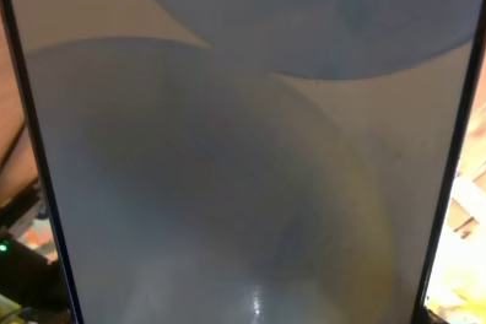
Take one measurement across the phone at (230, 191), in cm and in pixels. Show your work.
Actual size ≈ 7.2 cm
Opposite edges: (46, 191), (448, 191)
Size in pixels = 448 - 46 = 402 px
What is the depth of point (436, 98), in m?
0.064
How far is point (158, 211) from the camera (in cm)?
7.3
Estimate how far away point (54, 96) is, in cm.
6.4
